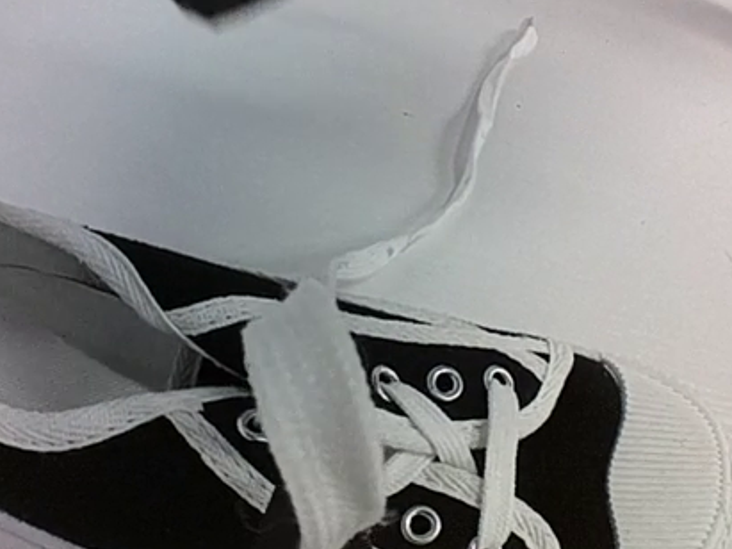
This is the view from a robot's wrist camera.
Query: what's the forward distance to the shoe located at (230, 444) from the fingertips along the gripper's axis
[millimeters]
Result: 14
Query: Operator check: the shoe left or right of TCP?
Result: left
